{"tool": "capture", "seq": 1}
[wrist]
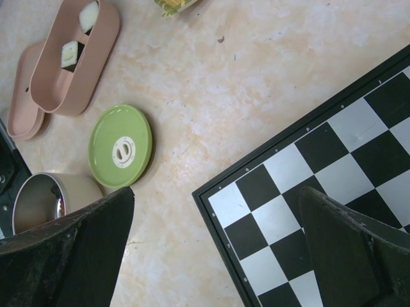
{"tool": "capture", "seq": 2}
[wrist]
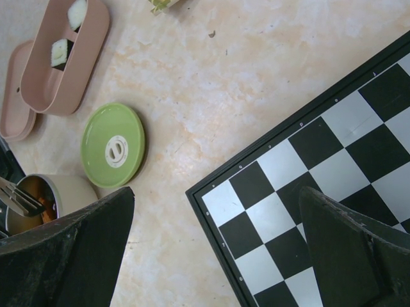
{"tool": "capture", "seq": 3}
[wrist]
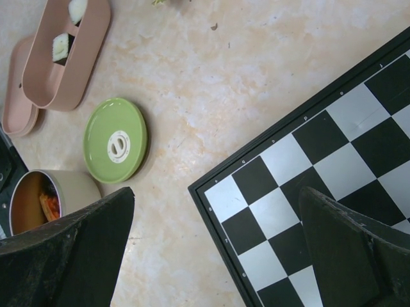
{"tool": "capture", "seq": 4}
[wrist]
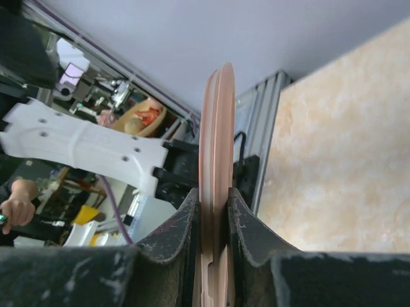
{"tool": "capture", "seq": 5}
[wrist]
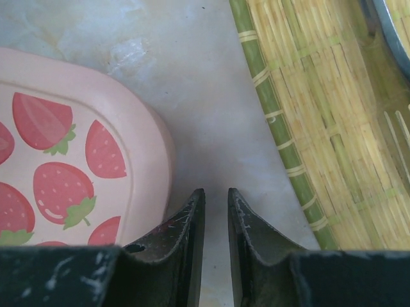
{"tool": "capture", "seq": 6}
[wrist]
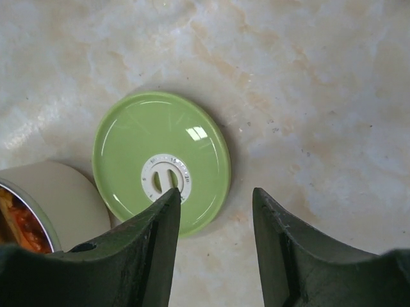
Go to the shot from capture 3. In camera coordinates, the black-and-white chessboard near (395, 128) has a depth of 8.0 in.
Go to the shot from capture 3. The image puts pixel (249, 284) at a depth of 10.1 in.
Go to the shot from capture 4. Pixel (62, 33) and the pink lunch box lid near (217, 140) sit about 25.4 in from each other.
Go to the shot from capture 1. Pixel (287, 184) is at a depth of 10.1 in.
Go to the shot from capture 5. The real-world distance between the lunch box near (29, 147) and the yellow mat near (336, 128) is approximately 5.3 in.
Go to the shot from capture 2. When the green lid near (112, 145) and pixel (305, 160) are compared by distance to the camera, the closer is pixel (305, 160).
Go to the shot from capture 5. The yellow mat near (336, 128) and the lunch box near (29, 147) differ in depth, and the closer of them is the lunch box.
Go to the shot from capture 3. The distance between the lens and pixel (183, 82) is 13.4 in.
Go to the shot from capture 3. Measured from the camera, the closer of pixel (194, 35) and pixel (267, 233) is pixel (267, 233).
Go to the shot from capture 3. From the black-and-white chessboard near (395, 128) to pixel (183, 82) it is 9.0 in.
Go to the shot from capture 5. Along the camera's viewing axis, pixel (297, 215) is 5.9 in out.
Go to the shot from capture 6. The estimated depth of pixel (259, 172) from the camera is 7.9 in.
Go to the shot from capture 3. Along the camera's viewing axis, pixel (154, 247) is 13.6 in out.
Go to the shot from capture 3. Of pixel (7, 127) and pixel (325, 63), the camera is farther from pixel (7, 127).
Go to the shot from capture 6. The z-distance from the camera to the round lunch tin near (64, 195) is 8.6 in.
